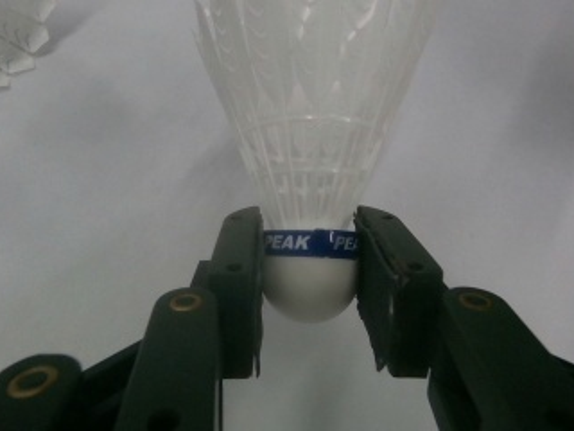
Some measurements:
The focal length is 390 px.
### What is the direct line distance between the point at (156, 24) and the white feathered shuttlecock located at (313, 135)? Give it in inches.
5.1

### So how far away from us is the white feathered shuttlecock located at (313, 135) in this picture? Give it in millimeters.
75

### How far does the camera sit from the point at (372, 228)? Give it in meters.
0.089

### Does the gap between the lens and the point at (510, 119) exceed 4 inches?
yes

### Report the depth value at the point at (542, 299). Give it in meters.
0.176

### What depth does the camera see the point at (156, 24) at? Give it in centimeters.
16.7

